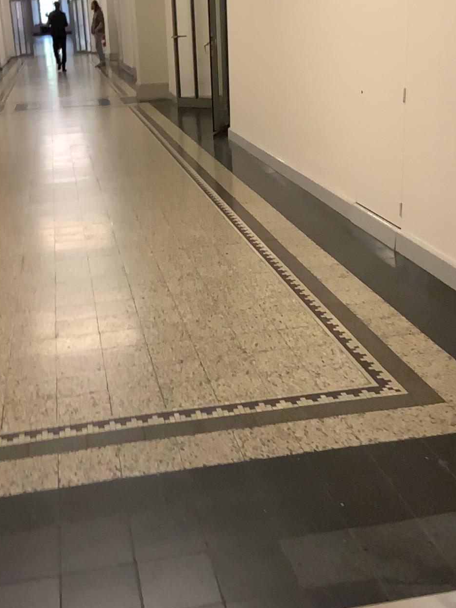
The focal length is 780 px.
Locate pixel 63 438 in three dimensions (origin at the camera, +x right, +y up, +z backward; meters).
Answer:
(-0.58, -0.47, -2.75)

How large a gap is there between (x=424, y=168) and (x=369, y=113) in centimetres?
70

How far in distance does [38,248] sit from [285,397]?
2488 mm

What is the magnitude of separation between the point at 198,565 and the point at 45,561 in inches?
16.4

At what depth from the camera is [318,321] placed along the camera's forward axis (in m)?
3.67

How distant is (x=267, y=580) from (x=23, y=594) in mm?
626

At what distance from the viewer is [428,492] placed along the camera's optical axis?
7.86 ft

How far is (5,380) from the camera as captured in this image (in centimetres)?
320

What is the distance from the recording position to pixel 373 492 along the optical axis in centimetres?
241

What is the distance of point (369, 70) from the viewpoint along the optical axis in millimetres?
4636

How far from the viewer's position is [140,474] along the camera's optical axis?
254cm

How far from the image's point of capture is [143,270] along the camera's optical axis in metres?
4.45

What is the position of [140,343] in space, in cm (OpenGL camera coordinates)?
(-39, -18, -351)

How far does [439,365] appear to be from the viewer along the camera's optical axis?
3.20m

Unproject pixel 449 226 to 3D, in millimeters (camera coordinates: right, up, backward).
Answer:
(1125, 394, -3995)

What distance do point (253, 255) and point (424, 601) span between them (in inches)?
111

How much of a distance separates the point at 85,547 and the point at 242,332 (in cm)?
156

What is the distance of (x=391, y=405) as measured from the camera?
9.53 ft
